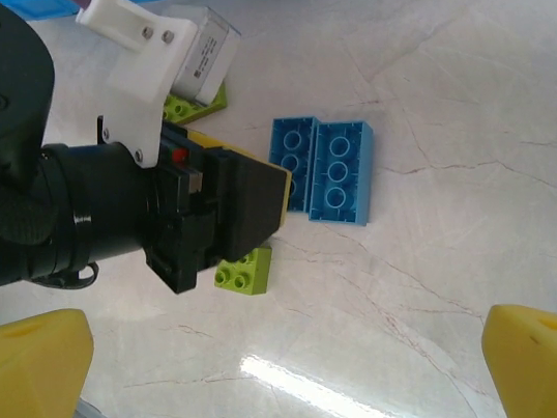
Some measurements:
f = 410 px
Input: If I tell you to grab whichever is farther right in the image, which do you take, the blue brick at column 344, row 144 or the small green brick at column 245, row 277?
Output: the blue brick
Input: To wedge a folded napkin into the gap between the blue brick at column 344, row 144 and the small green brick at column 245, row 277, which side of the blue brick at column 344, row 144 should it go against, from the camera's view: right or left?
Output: left
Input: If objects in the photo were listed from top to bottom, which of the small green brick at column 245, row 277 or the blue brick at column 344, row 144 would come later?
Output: the small green brick
